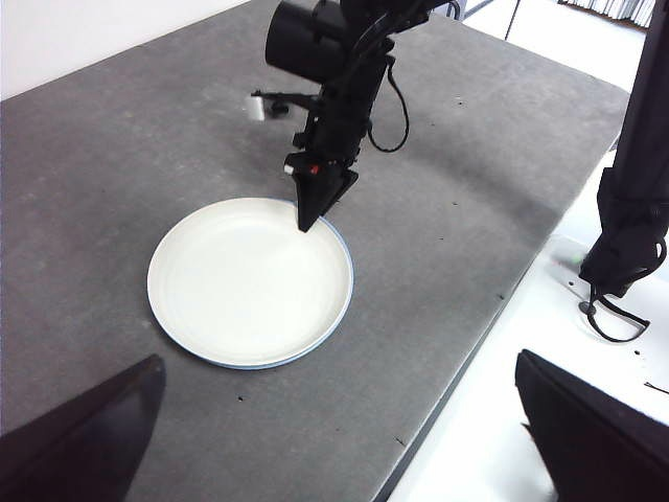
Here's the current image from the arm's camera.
1. gripper pushed 60 cm where it points... still short of the white plate at (249, 290)? Return a boolean.
false
2. Estimate how far the white plate at (249, 290) sits to the left or right of the gripper tips. (in cm)
Maybe 10.7 cm left.
